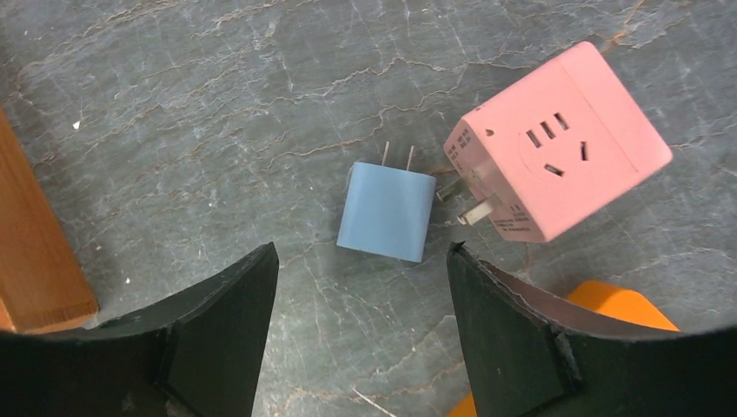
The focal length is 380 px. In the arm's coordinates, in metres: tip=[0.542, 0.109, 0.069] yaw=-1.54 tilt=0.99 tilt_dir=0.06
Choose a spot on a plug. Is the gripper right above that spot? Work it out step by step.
Plug: pixel (551, 149)
Going straight down, the gripper lands at: (366, 251)
Gap right in the image ≈ 0.072 m
Gap up in the image ≈ 0.038 m
Image right, in the arm's axes = (cos(yaw), sin(yaw)) = (cos(-1.54), sin(-1.54)) = (0.031, -1.000)
Image up, in the arm's axes = (-sin(yaw), cos(yaw)) = (1.000, 0.031)
Move = gap right × image right + gap up × image up = 0.072 × (0.031, -1.000) + 0.038 × (1.000, 0.031) = (0.040, -0.071) m
Target = tip + move = (0.542, 0.109) + (0.040, -0.071) = (0.582, 0.038) m
Length of the move = √(0.040² + (-0.071)²) = 0.081 m
Lined up (within 0.02 m)? 0.081 ≥ 0.02, so no
